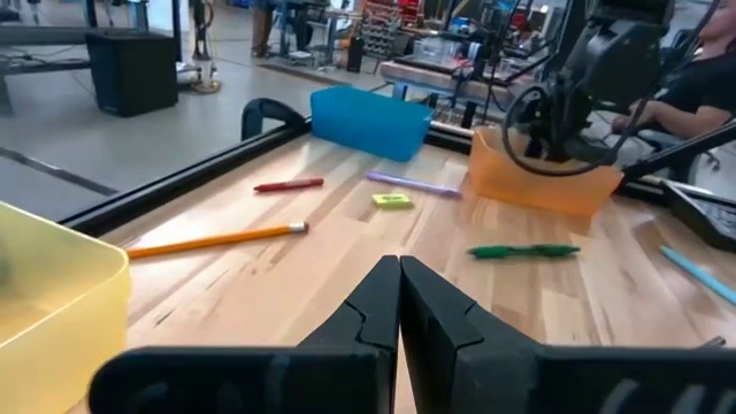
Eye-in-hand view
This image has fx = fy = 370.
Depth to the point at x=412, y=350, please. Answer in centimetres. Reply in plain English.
The depth is 8.6 cm.
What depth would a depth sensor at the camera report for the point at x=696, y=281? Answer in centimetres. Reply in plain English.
Maybe 40.3 cm.
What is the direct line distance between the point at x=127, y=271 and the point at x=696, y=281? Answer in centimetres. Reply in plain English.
~52.8 cm
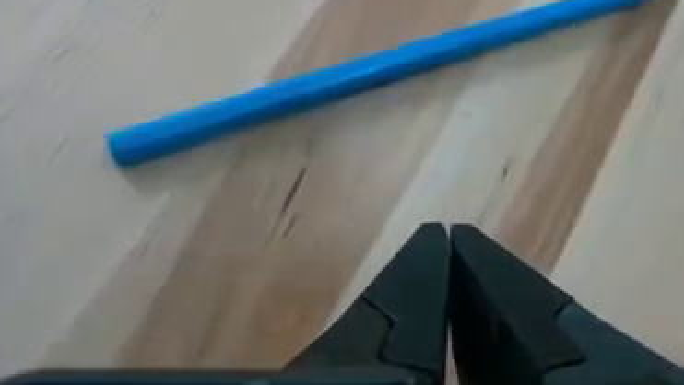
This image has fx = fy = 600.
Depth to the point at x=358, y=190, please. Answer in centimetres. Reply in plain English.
The depth is 14.2 cm.
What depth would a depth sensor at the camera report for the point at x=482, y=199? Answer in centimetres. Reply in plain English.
Maybe 14.9 cm.
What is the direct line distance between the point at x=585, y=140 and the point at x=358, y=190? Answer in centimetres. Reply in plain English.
~6.7 cm
